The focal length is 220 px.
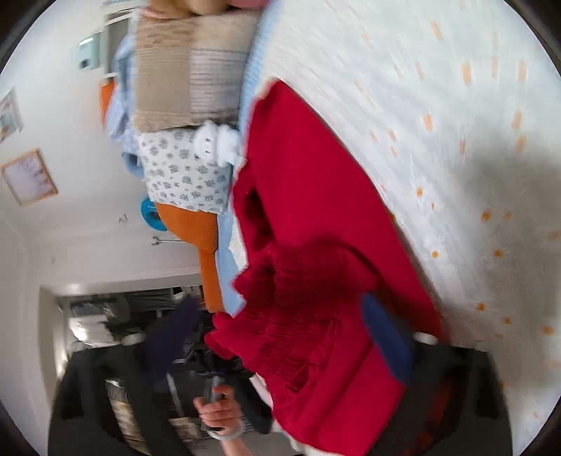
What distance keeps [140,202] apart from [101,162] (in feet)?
1.517

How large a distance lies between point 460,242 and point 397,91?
9.9 cm

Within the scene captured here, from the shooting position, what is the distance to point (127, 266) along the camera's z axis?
147.3cm

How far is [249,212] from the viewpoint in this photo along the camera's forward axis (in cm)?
33.8

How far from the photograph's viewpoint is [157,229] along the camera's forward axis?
1.530 meters

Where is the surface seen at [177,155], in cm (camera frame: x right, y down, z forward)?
(-35.4, -26.8, 66.2)

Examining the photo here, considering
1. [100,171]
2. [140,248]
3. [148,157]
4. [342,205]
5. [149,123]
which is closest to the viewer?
[342,205]

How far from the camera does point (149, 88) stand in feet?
1.404

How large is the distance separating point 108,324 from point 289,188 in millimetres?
2738

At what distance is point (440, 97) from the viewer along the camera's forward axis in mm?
76

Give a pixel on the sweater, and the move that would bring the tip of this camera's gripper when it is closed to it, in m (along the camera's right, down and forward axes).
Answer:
[316, 196], offset (0.032, -0.070, 0.066)

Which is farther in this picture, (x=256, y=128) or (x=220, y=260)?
(x=220, y=260)

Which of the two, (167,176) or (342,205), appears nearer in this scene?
(342,205)

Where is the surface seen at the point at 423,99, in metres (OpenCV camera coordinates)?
(0.083, -0.077, 0.087)

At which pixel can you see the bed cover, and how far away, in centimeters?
(438,105), 7.9 centimeters

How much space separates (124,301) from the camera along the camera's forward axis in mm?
2278

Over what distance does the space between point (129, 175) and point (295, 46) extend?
4.565 feet

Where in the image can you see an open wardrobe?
[116,337]

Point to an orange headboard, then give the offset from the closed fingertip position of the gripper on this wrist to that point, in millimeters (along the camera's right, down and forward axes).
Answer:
(207, 253), offset (-499, 99, 1311)

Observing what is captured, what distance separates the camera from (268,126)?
10.29 inches

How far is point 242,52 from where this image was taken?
41.3cm
